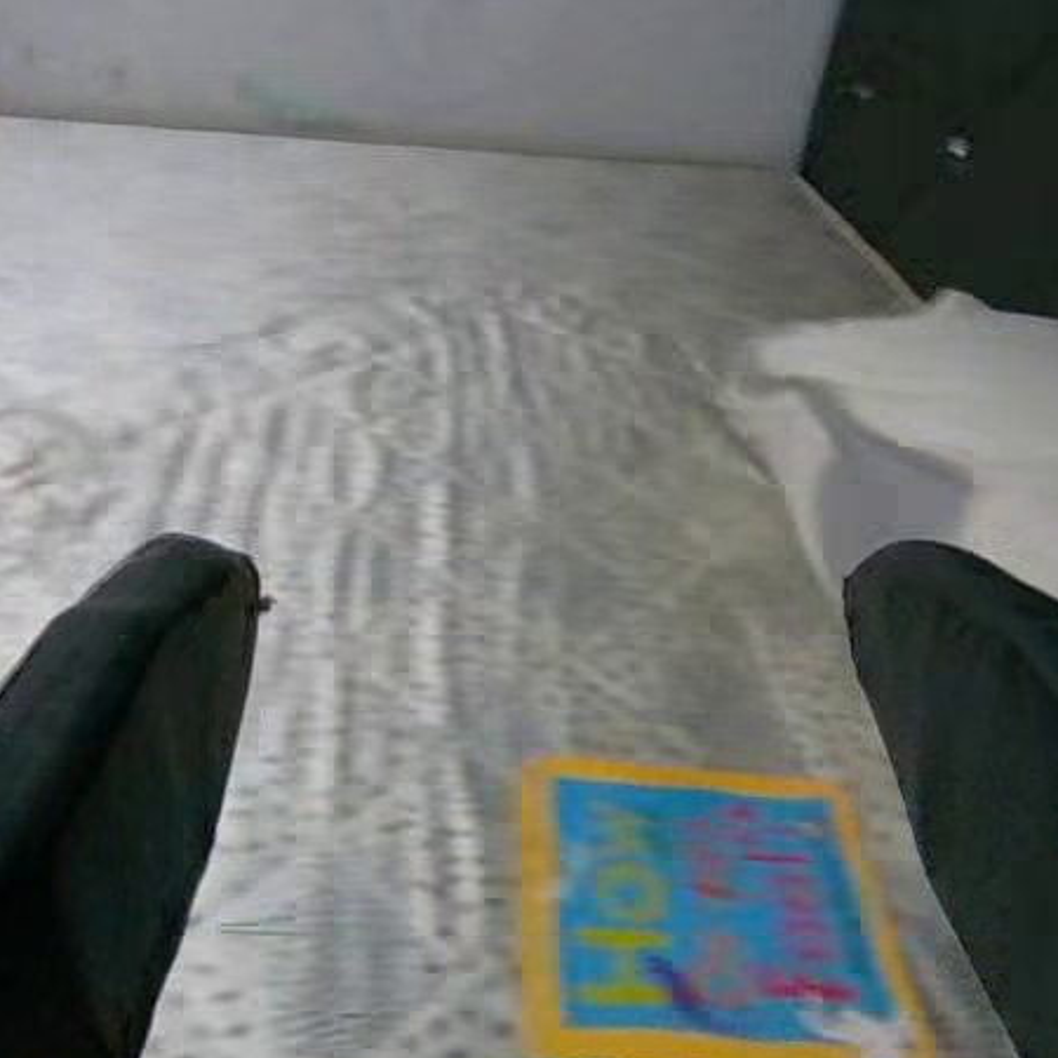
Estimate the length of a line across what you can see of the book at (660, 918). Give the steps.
Actual span ≈ 19.4 cm
Edge pixels: (523, 914), (897, 926)
Span in pixels = √((897 - 523)² + (926 - 914)²) = 374 px
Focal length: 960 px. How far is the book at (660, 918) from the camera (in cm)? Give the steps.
Distance from the camera = focal length × actual span / span in pixels = 960 × 19.4 / 374 = 49.8 cm
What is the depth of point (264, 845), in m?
0.497
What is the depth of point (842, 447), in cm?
67.4
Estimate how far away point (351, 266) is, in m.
1.089
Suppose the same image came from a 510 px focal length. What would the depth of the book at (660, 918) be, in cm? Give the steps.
Distance from the camera = focal length × actual span / span in pixels = 510 × 19.4 / 374 = 26.5 cm
